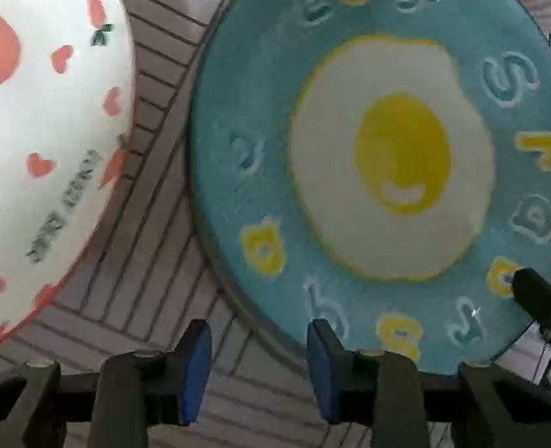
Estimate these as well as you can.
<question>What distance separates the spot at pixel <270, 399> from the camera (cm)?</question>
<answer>21.4</answer>
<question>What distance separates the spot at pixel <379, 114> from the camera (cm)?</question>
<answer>21.4</answer>
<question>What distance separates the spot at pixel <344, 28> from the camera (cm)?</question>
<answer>20.2</answer>
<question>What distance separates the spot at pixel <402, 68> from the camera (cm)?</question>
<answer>21.6</answer>
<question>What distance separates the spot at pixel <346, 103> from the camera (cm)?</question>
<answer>20.9</answer>
